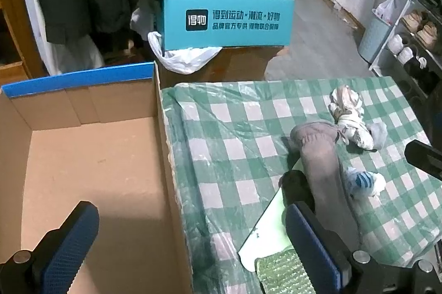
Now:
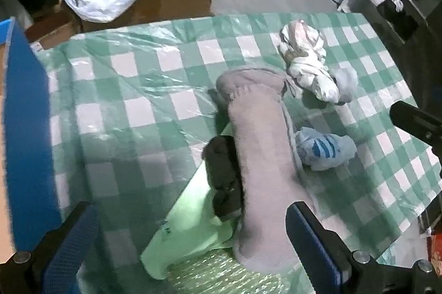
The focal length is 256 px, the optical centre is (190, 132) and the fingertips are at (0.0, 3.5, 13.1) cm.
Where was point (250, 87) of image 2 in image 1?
[317, 135]
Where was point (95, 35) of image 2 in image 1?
[197, 85]
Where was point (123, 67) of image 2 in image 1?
[220, 114]
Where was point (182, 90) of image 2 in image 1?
[263, 136]
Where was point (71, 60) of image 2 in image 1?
[181, 103]
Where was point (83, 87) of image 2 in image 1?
[191, 125]
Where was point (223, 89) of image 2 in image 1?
[297, 136]
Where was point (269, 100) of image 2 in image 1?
[329, 145]
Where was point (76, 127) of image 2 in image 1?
[189, 155]
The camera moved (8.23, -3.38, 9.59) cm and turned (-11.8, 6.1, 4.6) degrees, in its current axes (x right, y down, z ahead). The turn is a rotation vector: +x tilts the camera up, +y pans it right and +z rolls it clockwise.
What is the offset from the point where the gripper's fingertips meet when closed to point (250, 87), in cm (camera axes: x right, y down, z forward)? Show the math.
Match in image 1: (317, 135)
Lens distortion: too large to triangulate
Depth ≈ 25.1 cm
Right of the camera ≈ 6.1 cm
Down from the camera ≈ -4.6 cm
From the fingertips = (right, down, depth) - fingertips = (6.1, -4.6, 25.1) - (0.0, 3.5, 13.1) = (6.1, -8.1, 12.0) cm
Would closing now pinch that exact spot? no
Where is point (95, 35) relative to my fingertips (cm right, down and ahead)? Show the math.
Match in image 1: (197, 85)
Lens distortion: too large to triangulate
Depth ≈ 30.1 cm
Right of the camera ≈ -12.5 cm
Down from the camera ≈ -12.8 cm
From the fingertips = (right, down, depth) - fingertips = (-12.5, -12.8, 30.1) - (0.0, 3.5, 13.1) = (-12.5, -16.3, 17.0) cm
Would closing now pinch that exact spot? no
